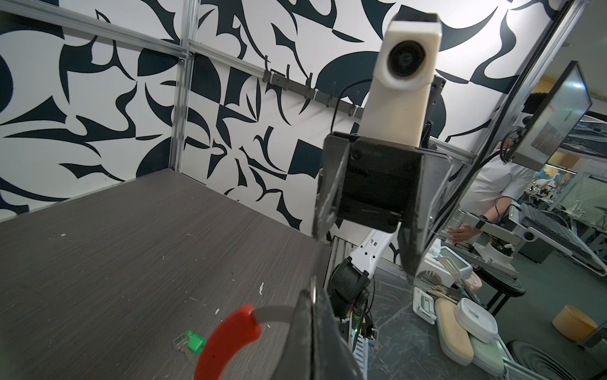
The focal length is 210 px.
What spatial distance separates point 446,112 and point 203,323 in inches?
31.81

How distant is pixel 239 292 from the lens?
0.51 meters

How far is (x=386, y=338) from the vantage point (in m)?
0.53

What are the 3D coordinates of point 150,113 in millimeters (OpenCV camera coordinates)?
(-558, -219, 731)

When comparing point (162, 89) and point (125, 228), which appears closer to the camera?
point (125, 228)

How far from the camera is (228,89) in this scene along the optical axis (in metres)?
0.78

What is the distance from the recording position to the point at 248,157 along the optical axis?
837 millimetres

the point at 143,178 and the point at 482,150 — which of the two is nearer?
the point at 482,150

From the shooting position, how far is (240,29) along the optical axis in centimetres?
71.1

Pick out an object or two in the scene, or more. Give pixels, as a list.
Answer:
- keyring [227, 338]

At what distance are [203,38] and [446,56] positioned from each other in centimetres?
79.3

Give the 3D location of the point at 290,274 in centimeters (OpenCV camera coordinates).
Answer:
(-6.0, 24.8, 60.6)

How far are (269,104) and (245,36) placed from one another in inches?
8.48

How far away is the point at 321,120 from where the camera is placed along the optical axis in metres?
0.73

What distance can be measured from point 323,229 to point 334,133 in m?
0.09

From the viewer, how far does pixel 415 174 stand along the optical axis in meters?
0.16

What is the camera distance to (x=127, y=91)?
639 mm

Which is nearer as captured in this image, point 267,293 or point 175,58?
point 267,293
